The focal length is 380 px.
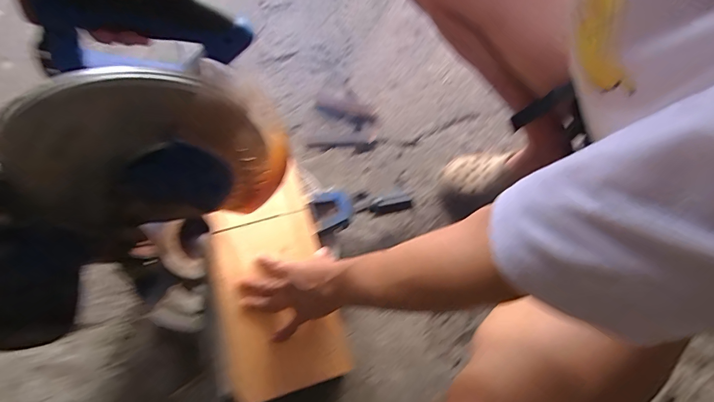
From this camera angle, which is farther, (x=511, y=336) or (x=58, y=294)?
(x=58, y=294)

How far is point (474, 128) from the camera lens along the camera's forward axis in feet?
2.703

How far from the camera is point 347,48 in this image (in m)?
0.960

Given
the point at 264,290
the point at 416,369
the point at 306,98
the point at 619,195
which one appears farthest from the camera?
the point at 306,98

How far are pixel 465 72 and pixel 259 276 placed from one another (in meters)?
0.669

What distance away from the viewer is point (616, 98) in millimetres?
272

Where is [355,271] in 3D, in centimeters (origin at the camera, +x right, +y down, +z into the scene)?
(-0.2, 7.3, 39.8)

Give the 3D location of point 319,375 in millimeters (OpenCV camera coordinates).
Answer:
(-50, 229, 504)

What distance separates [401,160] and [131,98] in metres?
0.536

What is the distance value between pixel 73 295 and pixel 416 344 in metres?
0.476

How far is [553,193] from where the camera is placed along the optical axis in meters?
0.201

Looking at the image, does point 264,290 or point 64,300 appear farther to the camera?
point 264,290

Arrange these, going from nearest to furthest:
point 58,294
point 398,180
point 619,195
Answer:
point 619,195 → point 58,294 → point 398,180

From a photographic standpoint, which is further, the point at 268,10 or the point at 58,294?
the point at 268,10

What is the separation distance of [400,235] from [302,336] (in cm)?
27.5

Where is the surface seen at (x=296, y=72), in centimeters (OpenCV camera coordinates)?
(-14.4, -30.6, 90.9)

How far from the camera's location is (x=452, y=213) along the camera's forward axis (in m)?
0.728

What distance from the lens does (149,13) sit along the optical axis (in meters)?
0.408

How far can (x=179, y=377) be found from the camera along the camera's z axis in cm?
57.6

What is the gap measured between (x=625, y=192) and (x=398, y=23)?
94.7 cm

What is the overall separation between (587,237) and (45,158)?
43.9cm

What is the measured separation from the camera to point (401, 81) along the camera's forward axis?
897mm

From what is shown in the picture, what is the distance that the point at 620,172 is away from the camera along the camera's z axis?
0.555ft
